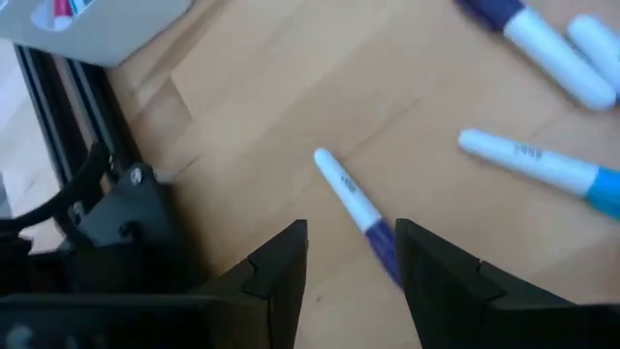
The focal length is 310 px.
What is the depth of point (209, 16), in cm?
24.4
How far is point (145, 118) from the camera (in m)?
0.27
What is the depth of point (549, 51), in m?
0.13
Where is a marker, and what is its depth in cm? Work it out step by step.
Location: (366, 217)
Edge pixels: (353, 220), (373, 206)
Apparent size = √((373 - 353)² + (220 - 206)²) = 24 px
Actual size ≈ 1.3 cm
Distance = focal length × actual size / apparent size = 310 × 1.3 / 24 = 16.8 cm
